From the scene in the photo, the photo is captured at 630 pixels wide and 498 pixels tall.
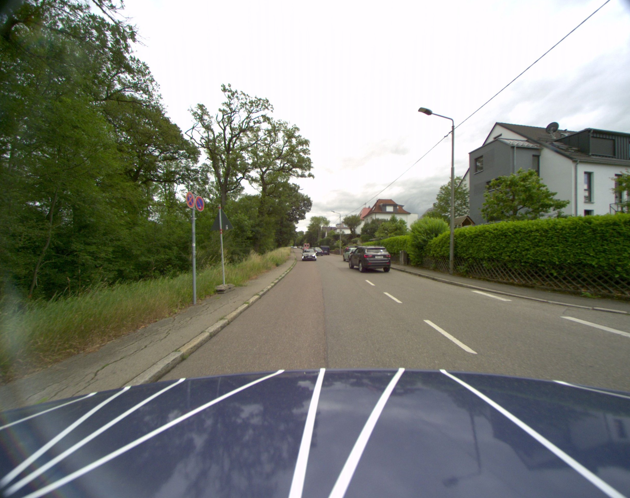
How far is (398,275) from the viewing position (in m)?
13.1

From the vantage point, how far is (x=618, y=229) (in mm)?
6191

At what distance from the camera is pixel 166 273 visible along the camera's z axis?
17.5 meters

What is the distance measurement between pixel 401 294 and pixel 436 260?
6.71 meters

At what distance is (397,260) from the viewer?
1976 centimetres

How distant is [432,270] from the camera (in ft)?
44.1

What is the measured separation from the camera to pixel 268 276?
13.4 m

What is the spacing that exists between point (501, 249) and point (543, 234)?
1402 millimetres

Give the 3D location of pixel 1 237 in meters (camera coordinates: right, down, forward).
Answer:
(-8.24, -0.30, 6.47)

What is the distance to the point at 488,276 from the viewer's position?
9450 millimetres

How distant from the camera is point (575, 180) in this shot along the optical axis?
16631mm

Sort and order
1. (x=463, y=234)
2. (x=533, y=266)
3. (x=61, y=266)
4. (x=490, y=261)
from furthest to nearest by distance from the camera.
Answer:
(x=61, y=266) → (x=463, y=234) → (x=490, y=261) → (x=533, y=266)

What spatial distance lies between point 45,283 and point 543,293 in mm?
20430

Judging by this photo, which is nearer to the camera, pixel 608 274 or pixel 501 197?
pixel 608 274

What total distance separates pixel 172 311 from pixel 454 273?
38.4 ft

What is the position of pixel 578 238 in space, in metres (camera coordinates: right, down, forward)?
(7.97, -0.33, 6.78)

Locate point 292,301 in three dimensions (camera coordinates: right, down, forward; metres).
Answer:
(-0.69, 1.66, 7.37)

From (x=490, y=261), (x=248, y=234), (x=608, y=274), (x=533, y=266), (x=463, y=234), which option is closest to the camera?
(x=608, y=274)

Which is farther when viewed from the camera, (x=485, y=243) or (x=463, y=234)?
(x=463, y=234)

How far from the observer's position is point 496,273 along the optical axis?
9510mm

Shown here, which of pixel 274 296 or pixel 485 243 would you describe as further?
pixel 485 243

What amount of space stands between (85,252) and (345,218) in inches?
2158

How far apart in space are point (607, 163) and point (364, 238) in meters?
35.0
